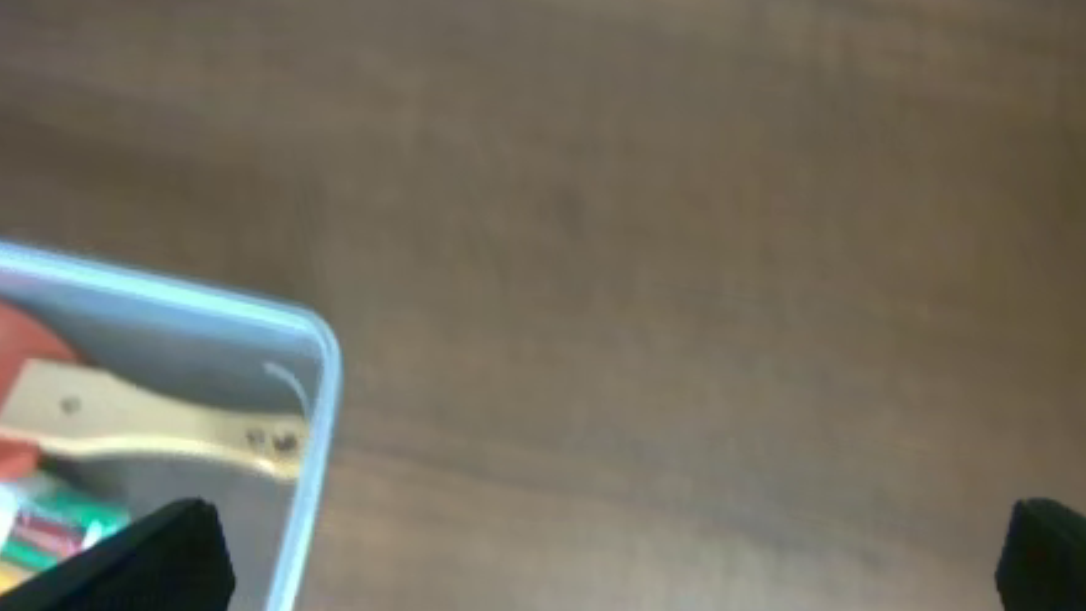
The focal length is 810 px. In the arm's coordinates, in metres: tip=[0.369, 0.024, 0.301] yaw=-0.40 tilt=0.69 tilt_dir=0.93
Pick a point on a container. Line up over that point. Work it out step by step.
Container: pixel (228, 350)
Spot straight below the gripper: (485, 466)
Error right in the picture ≈ -0.124 m
Error up in the picture ≈ 0.054 m
Picture right, in the arm's axes = (cos(yaw), sin(yaw)) = (cos(-0.40), sin(-0.40)) = (0.921, -0.389)
Picture up, in the arm's axes = (-sin(yaw), cos(yaw)) = (0.389, 0.921)
Move = error right · picture right + error up · picture up = -0.124 · (0.921, -0.389) + 0.054 · (0.389, 0.921) = (-0.093, 0.098) m
Target = tip + move = (0.369, 0.024) + (-0.093, 0.098) = (0.276, 0.122) m
Distance to move = √((-0.093)² + 0.098²) = 0.135 m
Lined up before the move (within 0.02 m)? 0.135 ≥ 0.02, so no
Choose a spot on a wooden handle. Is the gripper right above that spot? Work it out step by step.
Wooden handle: pixel (80, 411)
Spot straight below the gripper: (485, 466)
Error right in the picture ≈ -0.172 m
Error up in the picture ≈ 0.023 m
Picture right, in the arm's axes = (cos(yaw), sin(yaw)) = (cos(-0.40), sin(-0.40)) = (0.921, -0.389)
Picture up, in the arm's axes = (-sin(yaw), cos(yaw)) = (0.389, 0.921)
Move = error right · picture right + error up · picture up = -0.172 · (0.921, -0.389) + 0.023 · (0.389, 0.921) = (-0.149, 0.088) m
Target = tip + move = (0.369, 0.024) + (-0.149, 0.088) = (0.220, 0.112) m
Distance to move = √((-0.149)² + 0.088²) = 0.173 m
Lined up (within 0.02 m)? 0.173 ≥ 0.02, so no
